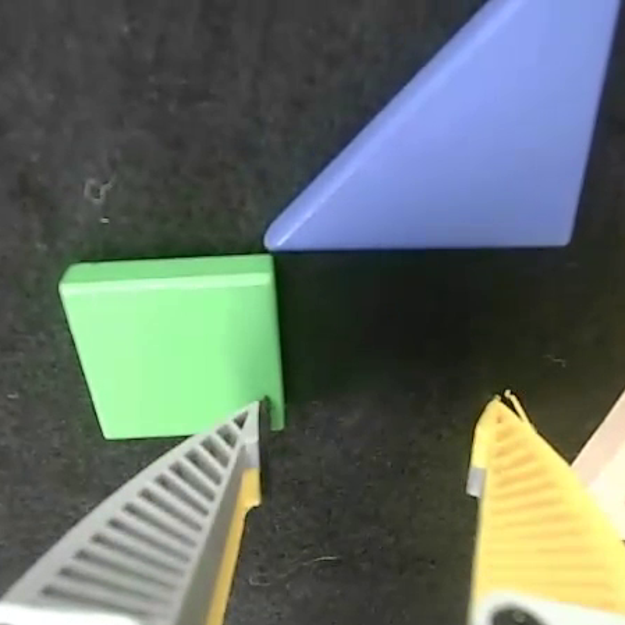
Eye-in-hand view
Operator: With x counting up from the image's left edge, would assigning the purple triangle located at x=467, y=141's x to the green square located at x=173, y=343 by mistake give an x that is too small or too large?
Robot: too large
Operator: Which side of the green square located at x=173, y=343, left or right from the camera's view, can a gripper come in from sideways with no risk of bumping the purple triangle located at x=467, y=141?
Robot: left
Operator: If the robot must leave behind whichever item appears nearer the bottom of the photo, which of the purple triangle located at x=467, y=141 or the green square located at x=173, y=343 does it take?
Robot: the purple triangle
